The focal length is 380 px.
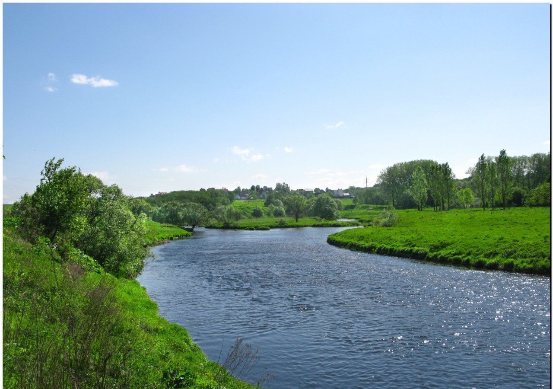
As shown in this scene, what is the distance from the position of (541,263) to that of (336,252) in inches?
1055

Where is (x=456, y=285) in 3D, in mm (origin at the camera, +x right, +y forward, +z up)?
(14171, 29625, -7128)

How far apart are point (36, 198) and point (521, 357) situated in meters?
28.7

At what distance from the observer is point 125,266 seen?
32344 mm

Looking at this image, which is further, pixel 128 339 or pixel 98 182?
pixel 98 182

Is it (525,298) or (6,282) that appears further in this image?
(525,298)

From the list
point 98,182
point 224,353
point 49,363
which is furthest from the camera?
point 98,182

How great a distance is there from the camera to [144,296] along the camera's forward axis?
2555 cm

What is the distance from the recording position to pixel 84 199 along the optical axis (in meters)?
27.2

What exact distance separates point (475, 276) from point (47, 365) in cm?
3354

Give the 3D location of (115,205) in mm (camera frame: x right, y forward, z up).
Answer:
(-14479, 33844, -952)

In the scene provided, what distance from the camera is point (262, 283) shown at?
33500 mm

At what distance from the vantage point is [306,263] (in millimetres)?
44625

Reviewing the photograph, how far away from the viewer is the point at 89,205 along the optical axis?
3228cm

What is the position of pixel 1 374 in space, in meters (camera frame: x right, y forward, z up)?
(-3.96, 5.42, -2.59)

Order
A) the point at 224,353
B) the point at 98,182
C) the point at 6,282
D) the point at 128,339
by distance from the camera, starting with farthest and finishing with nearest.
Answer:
1. the point at 98,182
2. the point at 224,353
3. the point at 6,282
4. the point at 128,339

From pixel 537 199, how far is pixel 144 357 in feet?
248

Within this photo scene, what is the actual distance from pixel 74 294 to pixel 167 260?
38.1 meters

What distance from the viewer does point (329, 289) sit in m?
30.1

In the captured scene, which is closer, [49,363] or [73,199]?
[49,363]

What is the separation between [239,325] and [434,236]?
36.8 m

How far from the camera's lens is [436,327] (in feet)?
66.2

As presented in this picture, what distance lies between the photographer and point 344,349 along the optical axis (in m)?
17.8
